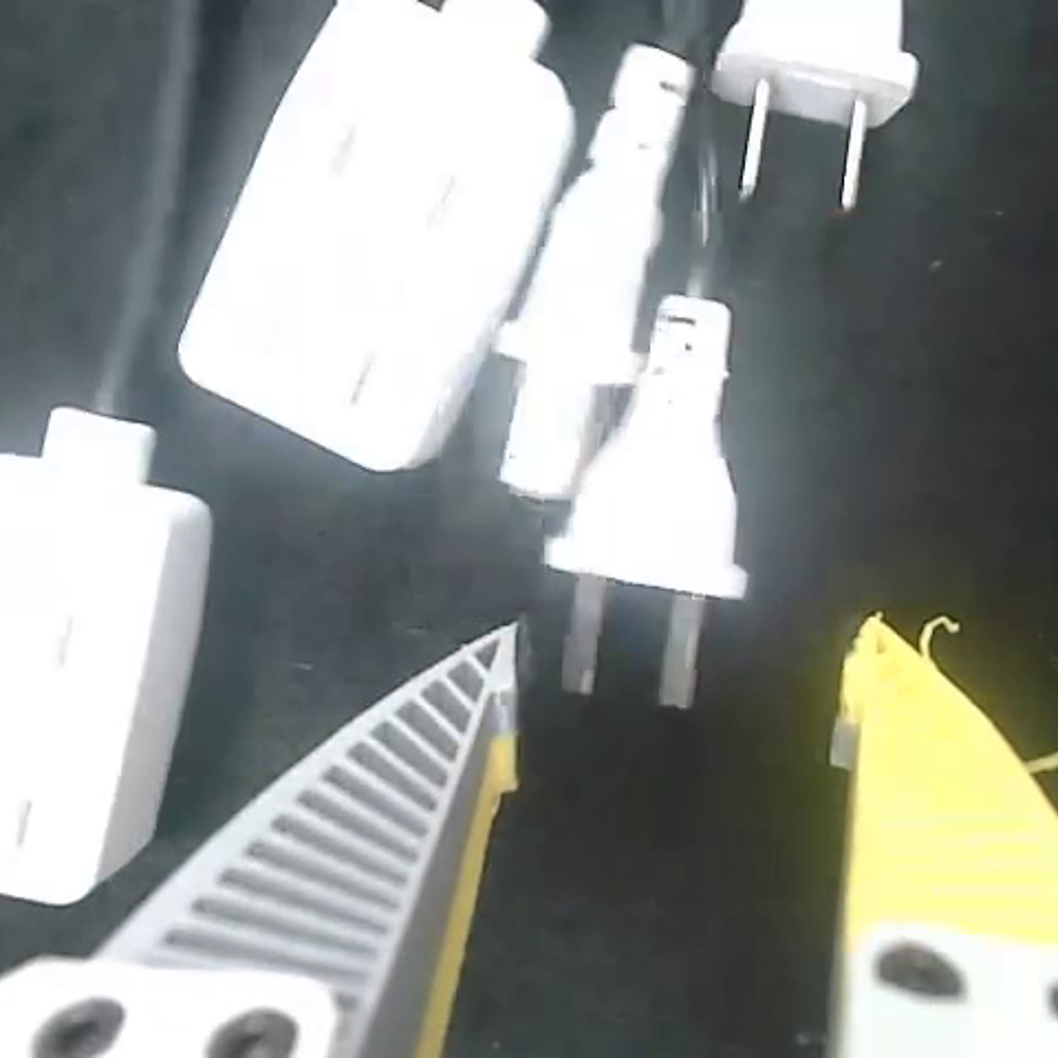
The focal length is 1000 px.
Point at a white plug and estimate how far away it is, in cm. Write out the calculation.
Location: (73, 560)
Opposite edges: (78, 411), (78, 898)
Size in the image = 898 − 411 = 487 px
True size ≈ 5.7 cm
Depth = focal length × true size / size in the image = 1000 × 5.7 / 487 = 11.7 cm
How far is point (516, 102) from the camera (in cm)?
11.3
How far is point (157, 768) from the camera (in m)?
0.13
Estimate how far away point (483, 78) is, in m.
0.11
